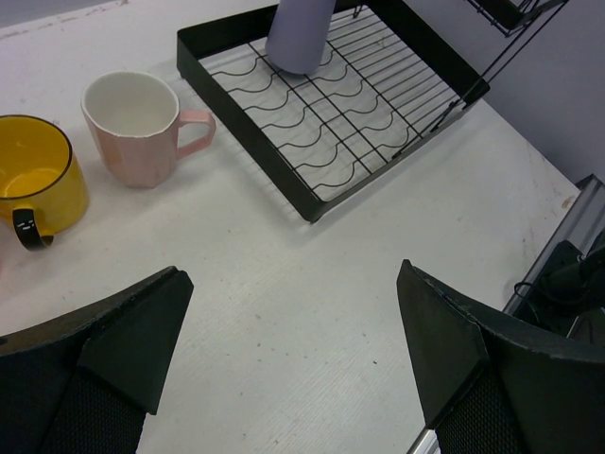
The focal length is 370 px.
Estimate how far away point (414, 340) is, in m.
0.125
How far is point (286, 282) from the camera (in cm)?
42.6
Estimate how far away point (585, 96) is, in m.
0.622
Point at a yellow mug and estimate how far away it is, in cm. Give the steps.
Position in the image: (47, 193)
Opposite edges: (44, 120), (44, 248)
Apparent span = 248 - 120 = 128 px
True span ≈ 11.9 cm
Distance = focal length × true span / apparent span = 370 × 11.9 / 128 = 34.4 cm
